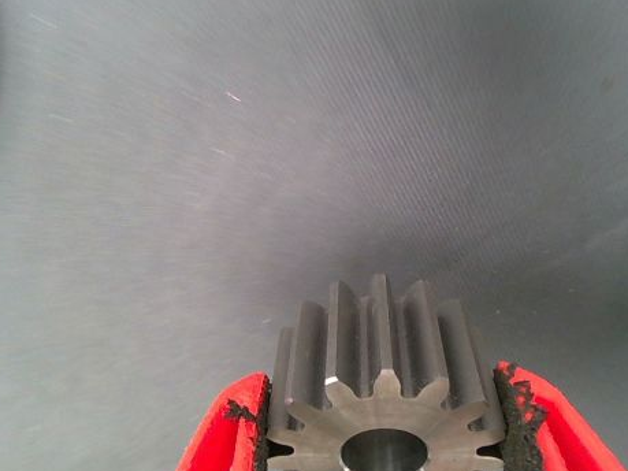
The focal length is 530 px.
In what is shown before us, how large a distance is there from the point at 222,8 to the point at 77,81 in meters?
0.040

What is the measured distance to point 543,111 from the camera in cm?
12.2

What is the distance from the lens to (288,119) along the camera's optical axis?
0.124 m

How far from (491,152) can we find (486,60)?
0.022 meters

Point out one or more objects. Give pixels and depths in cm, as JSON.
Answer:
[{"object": "small gear", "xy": [382, 419], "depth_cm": 8.1}]

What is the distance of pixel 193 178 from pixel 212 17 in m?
0.041

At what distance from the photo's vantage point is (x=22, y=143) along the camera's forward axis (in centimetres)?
13.1

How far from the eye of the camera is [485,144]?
125mm

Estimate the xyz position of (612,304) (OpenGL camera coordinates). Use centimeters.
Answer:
(8.8, -2.0, -15.1)

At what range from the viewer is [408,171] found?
0.420 feet

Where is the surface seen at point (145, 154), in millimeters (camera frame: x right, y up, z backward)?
(-42, 21, -135)

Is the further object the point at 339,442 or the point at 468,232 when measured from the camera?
the point at 468,232

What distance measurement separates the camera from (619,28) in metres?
0.113

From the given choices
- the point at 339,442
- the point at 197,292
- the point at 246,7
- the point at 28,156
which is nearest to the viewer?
the point at 339,442

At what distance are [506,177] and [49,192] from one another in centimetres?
11.6

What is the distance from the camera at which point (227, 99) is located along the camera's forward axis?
0.124m

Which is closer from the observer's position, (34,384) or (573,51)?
(573,51)

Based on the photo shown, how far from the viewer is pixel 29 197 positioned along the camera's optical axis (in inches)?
5.37
